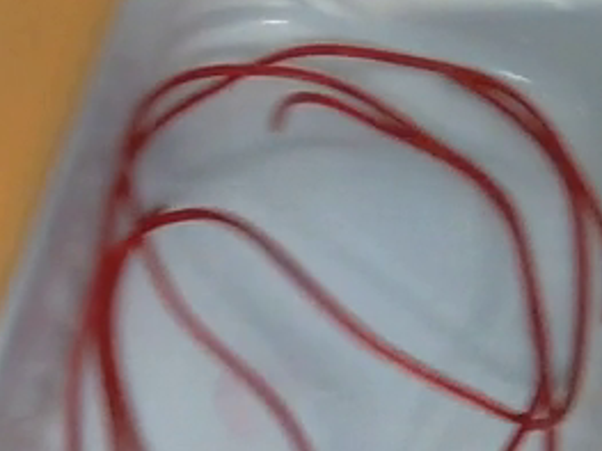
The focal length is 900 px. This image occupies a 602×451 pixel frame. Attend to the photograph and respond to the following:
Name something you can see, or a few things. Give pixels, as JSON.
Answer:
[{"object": "red cable", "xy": [358, 326]}]

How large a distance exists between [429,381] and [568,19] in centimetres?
10.6

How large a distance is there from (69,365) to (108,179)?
5.4 cm

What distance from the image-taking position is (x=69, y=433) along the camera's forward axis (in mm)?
247

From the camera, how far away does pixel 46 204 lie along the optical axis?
20.0 centimetres

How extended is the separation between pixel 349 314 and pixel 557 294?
0.060 metres

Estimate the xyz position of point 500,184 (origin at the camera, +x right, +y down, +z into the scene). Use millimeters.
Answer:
(58, -12, 279)

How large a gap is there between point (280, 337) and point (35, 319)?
0.077 metres

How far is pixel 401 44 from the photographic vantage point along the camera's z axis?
0.281 m

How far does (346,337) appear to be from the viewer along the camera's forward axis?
0.864 ft

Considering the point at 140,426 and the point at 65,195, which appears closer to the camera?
the point at 65,195

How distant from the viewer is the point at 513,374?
0.871 ft

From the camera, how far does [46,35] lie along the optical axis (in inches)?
10.77

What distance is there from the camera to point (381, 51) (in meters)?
0.282

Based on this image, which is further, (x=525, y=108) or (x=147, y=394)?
(x=525, y=108)

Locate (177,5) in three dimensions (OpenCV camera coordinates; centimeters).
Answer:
(-3.5, -6.2, 25.4)

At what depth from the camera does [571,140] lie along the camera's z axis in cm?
28.1

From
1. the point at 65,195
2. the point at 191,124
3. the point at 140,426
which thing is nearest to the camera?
the point at 65,195
